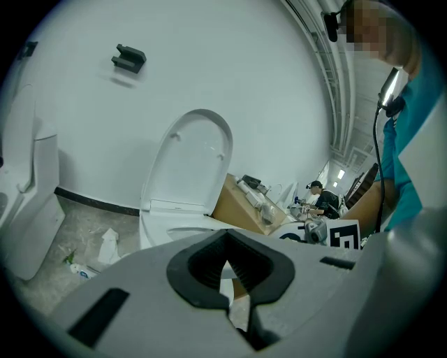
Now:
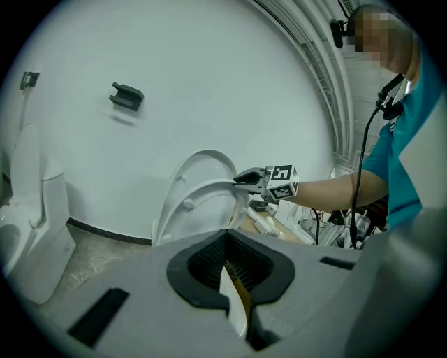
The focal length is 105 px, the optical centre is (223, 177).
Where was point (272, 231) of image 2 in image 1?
[263, 204]
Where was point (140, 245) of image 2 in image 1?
[130, 215]
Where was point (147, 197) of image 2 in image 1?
[139, 162]
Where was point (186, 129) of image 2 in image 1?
[185, 94]
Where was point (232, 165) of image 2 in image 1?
[229, 132]
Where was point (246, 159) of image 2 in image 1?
[243, 133]
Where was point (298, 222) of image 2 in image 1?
[288, 207]
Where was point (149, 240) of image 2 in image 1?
[138, 210]
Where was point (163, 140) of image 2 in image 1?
[160, 103]
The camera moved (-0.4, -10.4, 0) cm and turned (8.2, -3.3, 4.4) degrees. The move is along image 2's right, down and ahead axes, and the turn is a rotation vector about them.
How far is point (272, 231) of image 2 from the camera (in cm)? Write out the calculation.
In image 1: (263, 204)
Lens distortion: too large to triangulate
Estimated depth ~ 58.3 cm
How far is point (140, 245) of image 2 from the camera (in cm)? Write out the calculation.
In image 1: (130, 215)
Lens distortion: too large to triangulate
Estimated depth ~ 69.3 cm
